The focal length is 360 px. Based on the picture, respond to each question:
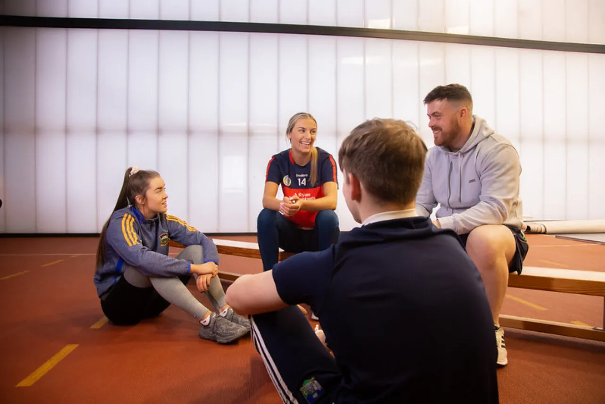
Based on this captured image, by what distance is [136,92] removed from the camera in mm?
5316

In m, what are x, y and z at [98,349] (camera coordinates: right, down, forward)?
(-0.89, 0.64, 1.56)

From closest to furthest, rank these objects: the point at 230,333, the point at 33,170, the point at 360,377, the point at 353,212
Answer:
the point at 360,377 < the point at 353,212 < the point at 230,333 < the point at 33,170

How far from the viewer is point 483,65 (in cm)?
573

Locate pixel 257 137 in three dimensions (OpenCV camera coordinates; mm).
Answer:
(-677, -981, 5484)

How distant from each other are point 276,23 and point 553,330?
5244 millimetres

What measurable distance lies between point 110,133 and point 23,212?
1.70 m

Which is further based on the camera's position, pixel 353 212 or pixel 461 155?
pixel 461 155

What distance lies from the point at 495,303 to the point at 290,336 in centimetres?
101

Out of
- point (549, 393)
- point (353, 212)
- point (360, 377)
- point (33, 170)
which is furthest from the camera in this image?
point (33, 170)

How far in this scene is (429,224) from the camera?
0.69 m

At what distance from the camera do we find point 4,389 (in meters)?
1.22

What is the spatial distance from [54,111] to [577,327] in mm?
6337

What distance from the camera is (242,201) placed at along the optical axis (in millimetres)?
5488

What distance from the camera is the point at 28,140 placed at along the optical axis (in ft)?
17.1

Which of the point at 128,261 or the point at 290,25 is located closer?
the point at 128,261

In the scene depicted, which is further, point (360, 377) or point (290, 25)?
point (290, 25)

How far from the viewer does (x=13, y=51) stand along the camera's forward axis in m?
5.20

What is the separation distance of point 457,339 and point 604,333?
5.14 feet

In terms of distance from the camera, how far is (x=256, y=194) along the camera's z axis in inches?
217

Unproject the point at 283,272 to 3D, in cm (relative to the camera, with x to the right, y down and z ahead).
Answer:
(-4, 14, 72)

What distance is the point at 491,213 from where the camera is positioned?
155 cm

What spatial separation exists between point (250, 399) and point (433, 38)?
5911 millimetres
